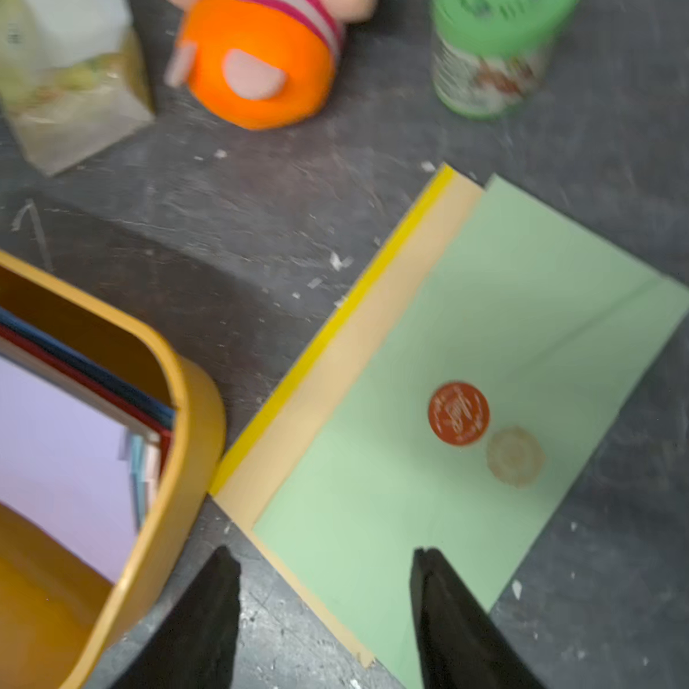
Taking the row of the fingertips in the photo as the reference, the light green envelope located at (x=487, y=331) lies above it.
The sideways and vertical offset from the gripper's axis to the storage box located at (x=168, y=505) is 6.8 cm left and 4.0 cm down.
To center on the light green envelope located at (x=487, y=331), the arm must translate right.
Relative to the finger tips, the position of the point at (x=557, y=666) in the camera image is lower.
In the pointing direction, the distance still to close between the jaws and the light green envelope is 12.4 cm.
